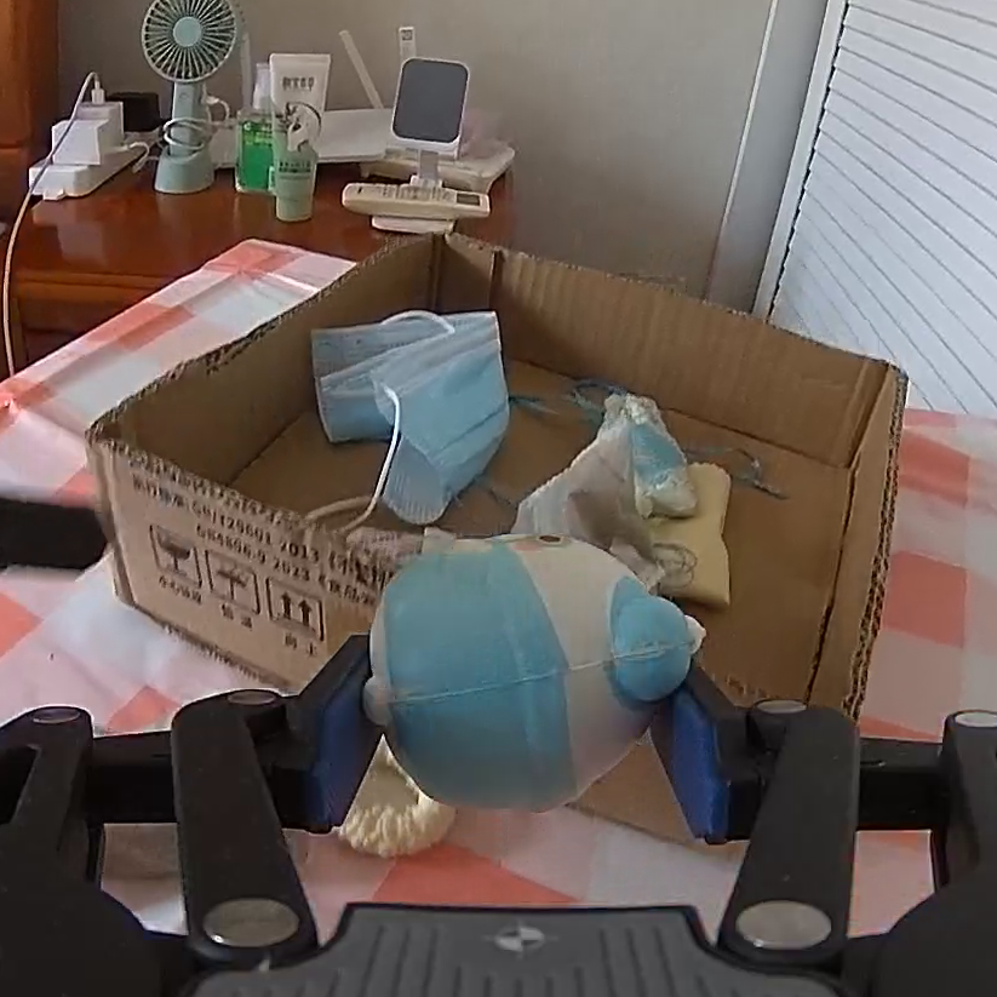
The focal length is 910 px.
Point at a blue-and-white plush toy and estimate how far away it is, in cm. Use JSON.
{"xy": [526, 658], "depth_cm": 12.6}
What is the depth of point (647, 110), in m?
0.99
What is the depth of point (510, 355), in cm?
47.5
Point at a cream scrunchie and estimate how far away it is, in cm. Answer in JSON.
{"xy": [391, 817], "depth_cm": 24.5}
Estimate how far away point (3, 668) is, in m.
0.28
